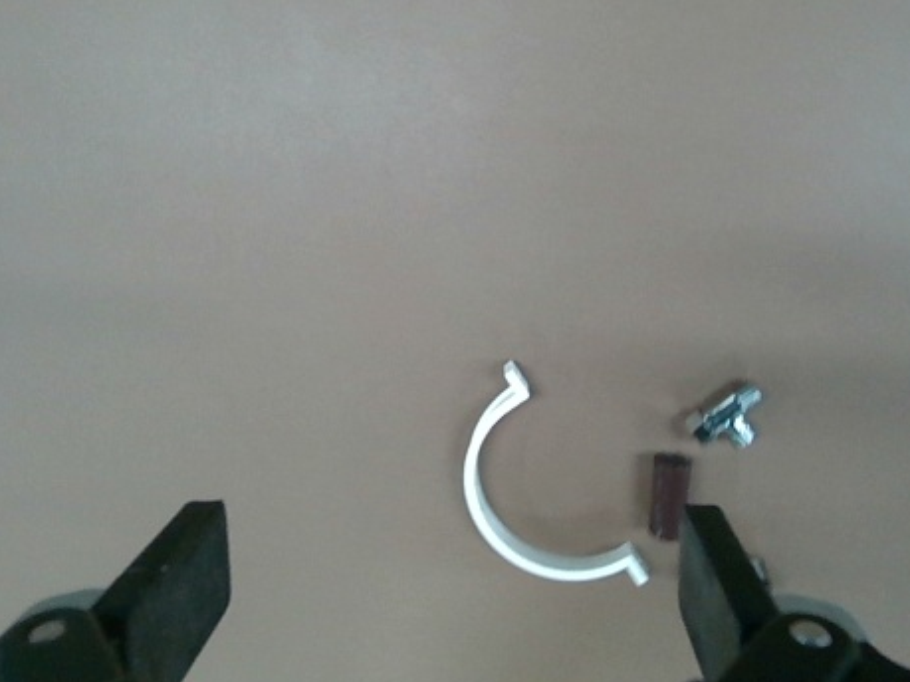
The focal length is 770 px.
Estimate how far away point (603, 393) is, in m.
0.600
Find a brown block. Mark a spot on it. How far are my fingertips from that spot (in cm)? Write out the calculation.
Where the fingertips would meet: at (453, 548), depth ≈ 16.4 cm
Brown block: at (667, 490), depth ≈ 58.0 cm
Ahead = object depth - fingertip depth = 58.0 - 16.4 = 41.6 cm
Right of the fingertips ≈ 13.5 cm
Down from the fingertips ≈ 11.3 cm
Total distance = √(ahead² + right² + down²) = √(41.6² + 13.5² + 11.3²) = 45.2 cm
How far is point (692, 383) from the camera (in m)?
0.593
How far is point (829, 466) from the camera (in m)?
0.592
